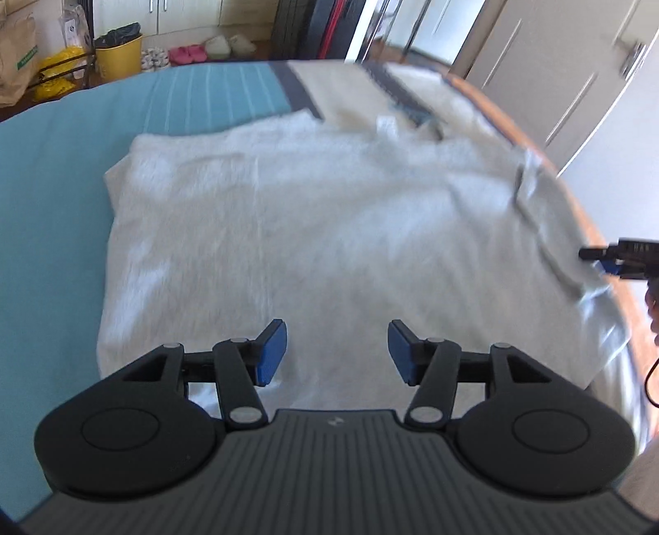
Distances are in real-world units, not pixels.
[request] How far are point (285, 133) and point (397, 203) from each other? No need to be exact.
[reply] Best guess: 14 cm.
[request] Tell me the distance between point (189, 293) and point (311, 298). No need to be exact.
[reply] Roughly 8 cm in a straight line.
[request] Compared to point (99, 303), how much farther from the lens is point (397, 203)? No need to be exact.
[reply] 9 cm farther.
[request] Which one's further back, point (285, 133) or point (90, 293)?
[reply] I'd go with point (285, 133).
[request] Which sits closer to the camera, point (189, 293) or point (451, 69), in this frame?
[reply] That would be point (189, 293).
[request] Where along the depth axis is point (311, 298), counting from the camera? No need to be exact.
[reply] Around 20 cm.
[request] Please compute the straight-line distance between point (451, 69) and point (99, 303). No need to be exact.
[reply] 214 cm or so.
